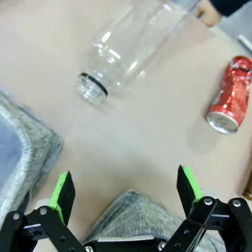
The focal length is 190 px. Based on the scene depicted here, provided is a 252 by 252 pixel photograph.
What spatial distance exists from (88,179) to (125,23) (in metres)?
0.239

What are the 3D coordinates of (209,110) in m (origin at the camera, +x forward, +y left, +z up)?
(0.280, -0.130, 0.025)

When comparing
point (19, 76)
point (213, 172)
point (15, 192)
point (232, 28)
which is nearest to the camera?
point (15, 192)

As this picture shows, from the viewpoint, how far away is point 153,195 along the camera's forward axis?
9.88 inches

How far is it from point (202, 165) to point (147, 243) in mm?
218

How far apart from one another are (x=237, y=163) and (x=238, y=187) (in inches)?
1.66

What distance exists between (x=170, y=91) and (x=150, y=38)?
90 mm

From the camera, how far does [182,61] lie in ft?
0.929

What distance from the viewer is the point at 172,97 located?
272 millimetres

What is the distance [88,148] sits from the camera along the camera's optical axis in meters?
0.244

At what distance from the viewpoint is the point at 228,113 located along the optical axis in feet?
0.771

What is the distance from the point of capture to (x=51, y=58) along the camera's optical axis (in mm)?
250

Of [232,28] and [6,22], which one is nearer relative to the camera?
[6,22]

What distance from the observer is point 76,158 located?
0.240 m

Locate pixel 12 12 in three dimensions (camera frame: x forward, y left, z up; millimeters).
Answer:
(248, 194, 198)

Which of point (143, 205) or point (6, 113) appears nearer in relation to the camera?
point (6, 113)

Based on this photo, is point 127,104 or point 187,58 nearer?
point 127,104

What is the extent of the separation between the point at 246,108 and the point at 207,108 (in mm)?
63

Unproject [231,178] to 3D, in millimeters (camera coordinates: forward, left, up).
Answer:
(274, -175, -86)

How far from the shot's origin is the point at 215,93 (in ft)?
0.941

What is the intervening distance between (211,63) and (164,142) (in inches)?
6.39

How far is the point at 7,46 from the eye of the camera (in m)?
0.241

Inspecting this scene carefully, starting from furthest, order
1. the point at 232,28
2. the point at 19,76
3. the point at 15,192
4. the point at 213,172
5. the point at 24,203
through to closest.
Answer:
1. the point at 232,28
2. the point at 213,172
3. the point at 19,76
4. the point at 24,203
5. the point at 15,192
